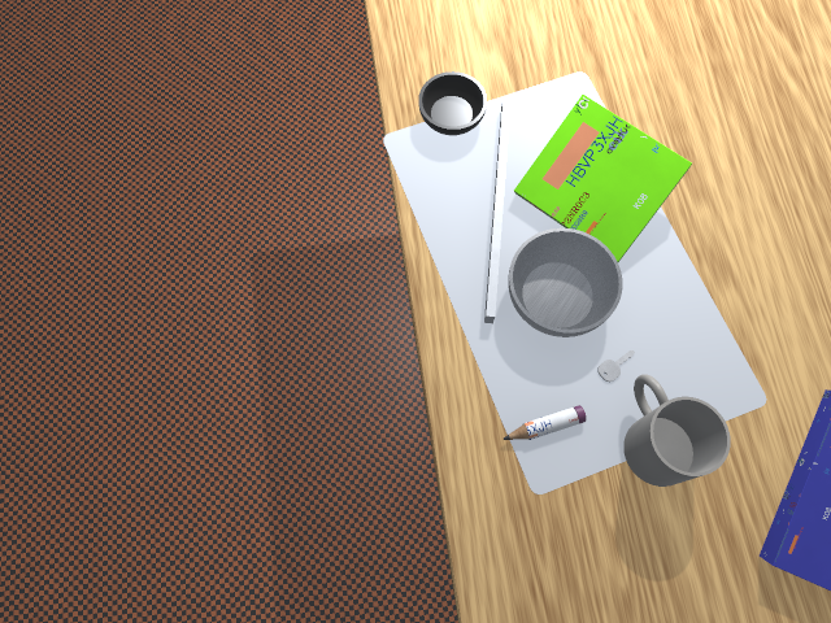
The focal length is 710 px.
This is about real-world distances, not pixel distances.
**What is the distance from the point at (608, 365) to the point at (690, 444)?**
around 117 mm

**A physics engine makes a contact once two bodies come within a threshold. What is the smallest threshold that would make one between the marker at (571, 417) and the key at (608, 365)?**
around 44 mm

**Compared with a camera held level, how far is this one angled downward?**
around 70 degrees

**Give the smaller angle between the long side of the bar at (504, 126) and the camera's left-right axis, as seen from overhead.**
around 84 degrees

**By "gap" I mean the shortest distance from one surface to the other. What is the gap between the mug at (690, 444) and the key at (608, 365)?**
around 31 mm

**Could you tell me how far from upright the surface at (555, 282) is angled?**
around 90 degrees

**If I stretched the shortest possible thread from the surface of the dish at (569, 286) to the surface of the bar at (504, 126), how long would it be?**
around 13 mm

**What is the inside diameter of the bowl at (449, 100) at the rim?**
around 75 mm

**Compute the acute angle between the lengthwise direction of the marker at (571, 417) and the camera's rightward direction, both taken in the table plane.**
around 18 degrees

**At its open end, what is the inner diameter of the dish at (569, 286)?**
around 114 mm

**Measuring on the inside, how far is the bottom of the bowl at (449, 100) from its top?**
around 27 mm

